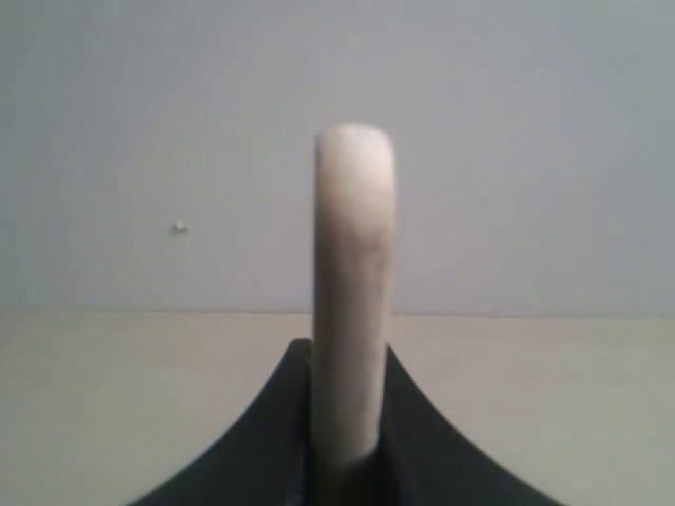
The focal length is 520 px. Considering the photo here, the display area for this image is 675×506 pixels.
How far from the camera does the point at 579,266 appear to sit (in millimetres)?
545

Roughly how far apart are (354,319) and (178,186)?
1.911 feet

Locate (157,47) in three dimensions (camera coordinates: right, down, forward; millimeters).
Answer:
(-186, -194, 548)

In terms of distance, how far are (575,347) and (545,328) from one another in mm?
40

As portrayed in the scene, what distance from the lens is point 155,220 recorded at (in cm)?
64.9

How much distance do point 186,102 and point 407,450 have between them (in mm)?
550

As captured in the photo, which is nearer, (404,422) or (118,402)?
(404,422)

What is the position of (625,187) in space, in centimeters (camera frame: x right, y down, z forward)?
(27.6, -4.4, 49.9)

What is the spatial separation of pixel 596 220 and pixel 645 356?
0.451 feet

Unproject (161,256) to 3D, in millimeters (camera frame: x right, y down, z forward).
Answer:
(-224, 30, 671)

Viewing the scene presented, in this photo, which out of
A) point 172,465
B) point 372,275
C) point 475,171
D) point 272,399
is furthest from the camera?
point 475,171

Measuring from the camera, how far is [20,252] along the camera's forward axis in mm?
727

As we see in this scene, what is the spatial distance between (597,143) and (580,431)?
0.26 meters

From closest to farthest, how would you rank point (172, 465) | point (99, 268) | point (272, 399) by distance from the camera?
point (272, 399) → point (172, 465) → point (99, 268)

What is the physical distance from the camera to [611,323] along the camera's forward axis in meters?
0.56

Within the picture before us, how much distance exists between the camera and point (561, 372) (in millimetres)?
500

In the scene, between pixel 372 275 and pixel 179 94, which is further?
pixel 179 94

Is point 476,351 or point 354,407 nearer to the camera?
point 354,407

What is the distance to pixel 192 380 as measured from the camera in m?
0.57

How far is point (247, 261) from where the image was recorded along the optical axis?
644 mm

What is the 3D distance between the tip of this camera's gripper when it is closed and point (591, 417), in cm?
40.9

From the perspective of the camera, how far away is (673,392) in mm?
457

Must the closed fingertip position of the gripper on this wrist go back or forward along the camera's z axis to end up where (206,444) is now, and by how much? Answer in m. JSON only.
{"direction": "forward", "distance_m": 0.361}

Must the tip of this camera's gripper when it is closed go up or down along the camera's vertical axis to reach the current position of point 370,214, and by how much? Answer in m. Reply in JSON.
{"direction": "up", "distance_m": 0.036}

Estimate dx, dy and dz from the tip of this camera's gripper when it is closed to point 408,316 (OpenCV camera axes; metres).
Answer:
(0.086, 0.066, 0.501)

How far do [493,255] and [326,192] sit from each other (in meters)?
0.53

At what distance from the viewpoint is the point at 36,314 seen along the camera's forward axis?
76.2 cm
